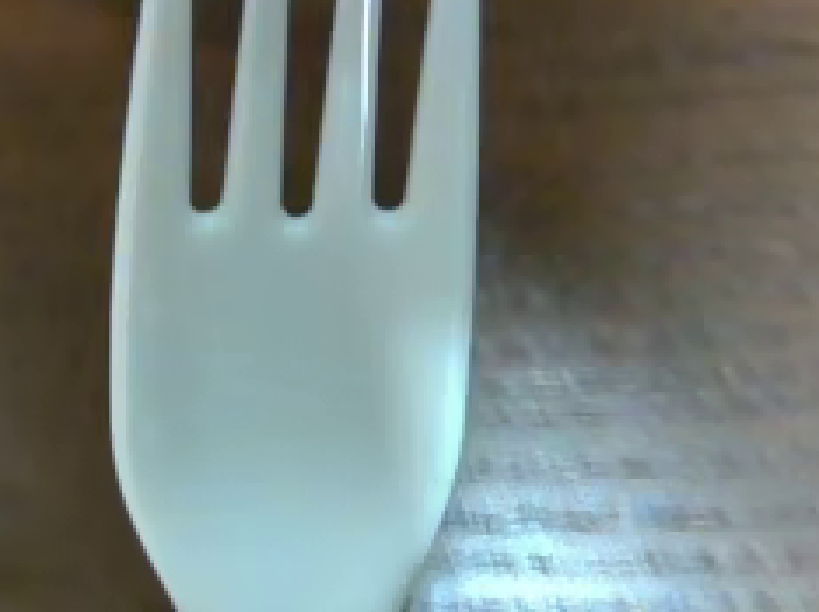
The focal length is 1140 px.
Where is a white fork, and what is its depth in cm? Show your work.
Pixel: (292, 340)
Edges: (112, 389), (465, 405)
Size in pixels = √((465 - 112)² + (405 - 389)²) = 353 px
Physical size ≈ 2.7 cm
Depth = focal length × physical size / size in pixels = 1140 × 2.7 / 353 = 8.7 cm
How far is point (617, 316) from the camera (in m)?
0.09
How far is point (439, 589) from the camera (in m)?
0.10
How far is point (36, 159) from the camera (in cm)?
8.4
